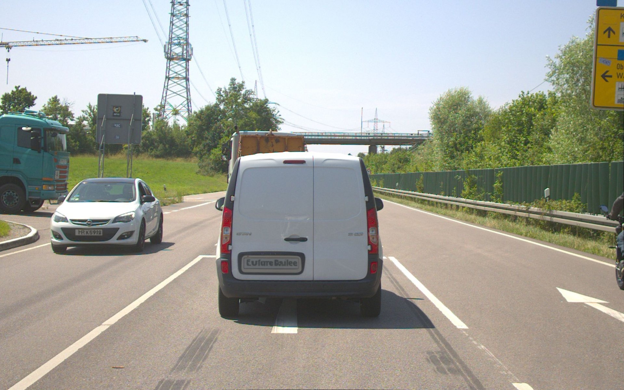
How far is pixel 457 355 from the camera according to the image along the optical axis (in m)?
9.67

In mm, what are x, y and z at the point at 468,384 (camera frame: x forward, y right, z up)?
(8273, 1176, -1430)

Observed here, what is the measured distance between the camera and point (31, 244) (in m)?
23.8

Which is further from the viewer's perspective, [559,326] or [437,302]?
[437,302]

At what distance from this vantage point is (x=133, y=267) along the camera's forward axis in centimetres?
1848

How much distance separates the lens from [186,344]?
1012cm

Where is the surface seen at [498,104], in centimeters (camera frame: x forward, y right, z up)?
(7306, 1239, 564)

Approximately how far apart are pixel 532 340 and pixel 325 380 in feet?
9.29

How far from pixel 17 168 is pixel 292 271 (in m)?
28.5

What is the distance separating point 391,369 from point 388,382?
48 cm

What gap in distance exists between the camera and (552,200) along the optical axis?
30306mm

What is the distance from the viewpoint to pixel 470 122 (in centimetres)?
7054

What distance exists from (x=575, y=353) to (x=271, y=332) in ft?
9.68

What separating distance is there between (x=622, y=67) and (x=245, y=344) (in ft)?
64.0

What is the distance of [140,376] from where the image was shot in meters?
8.45

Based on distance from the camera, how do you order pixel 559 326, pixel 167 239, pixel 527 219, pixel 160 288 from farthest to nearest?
pixel 527 219, pixel 167 239, pixel 160 288, pixel 559 326

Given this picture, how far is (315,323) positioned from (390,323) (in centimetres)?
78

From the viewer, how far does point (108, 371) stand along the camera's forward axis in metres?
8.63

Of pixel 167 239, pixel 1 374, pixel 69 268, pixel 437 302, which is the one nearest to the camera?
pixel 1 374

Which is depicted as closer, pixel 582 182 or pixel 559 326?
pixel 559 326

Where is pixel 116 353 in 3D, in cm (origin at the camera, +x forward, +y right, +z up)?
(943, -164, -137)

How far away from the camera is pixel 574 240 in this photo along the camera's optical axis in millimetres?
25832
